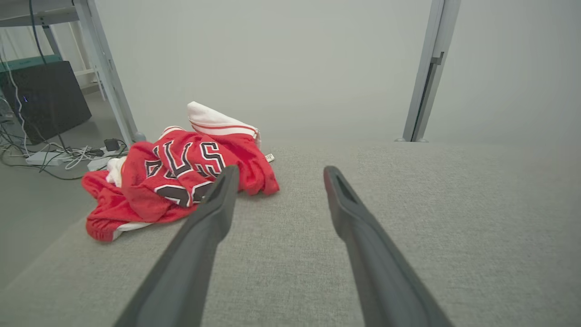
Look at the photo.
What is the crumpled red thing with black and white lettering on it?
It is a red sports jersey.
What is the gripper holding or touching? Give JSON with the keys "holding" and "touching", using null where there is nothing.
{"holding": null, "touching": null}
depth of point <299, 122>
Somewhere near 30.0 inches.
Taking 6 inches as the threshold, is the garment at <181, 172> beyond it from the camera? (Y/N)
Y
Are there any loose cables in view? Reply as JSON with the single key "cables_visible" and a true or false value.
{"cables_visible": true}
